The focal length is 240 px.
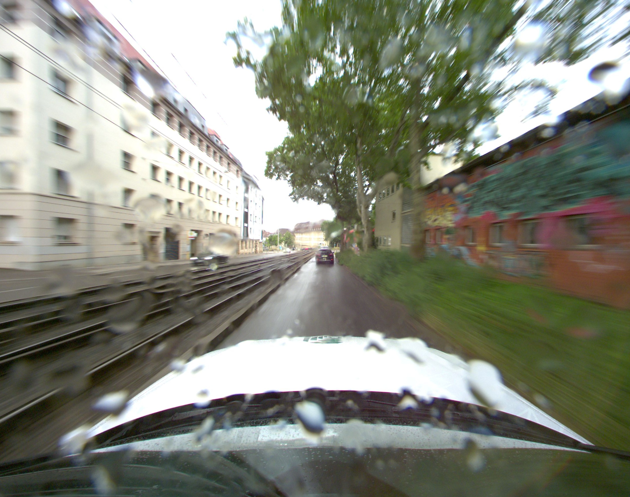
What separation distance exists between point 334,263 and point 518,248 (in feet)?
50.9

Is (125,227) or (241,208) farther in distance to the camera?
(241,208)

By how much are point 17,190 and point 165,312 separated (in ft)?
53.1

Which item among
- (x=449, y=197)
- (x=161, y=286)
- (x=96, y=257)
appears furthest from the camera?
(x=96, y=257)

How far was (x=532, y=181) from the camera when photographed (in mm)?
7407

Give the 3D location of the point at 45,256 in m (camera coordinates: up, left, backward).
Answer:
(-0.55, 16.04, -13.79)

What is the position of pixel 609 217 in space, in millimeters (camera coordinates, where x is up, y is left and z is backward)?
(666, -6670, -5417)

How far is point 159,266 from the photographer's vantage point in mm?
19378

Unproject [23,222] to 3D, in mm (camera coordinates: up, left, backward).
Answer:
(1343, 16670, -13291)

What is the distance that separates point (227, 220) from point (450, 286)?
41365mm

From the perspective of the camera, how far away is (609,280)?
5.32 meters

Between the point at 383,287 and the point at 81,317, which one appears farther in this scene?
the point at 383,287

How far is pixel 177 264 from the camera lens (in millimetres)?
22148

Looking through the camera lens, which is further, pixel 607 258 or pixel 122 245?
pixel 122 245

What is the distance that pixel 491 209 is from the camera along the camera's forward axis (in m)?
9.24

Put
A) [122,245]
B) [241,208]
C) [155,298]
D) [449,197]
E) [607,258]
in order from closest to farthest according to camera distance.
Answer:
1. [607,258]
2. [155,298]
3. [449,197]
4. [122,245]
5. [241,208]

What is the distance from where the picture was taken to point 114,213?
1823cm

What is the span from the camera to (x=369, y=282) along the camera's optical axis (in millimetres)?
8883

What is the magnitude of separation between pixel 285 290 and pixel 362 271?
3.50m

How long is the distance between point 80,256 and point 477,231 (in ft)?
77.2

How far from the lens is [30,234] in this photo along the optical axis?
13.3 meters

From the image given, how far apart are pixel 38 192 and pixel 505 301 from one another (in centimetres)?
2149

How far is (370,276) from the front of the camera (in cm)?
824
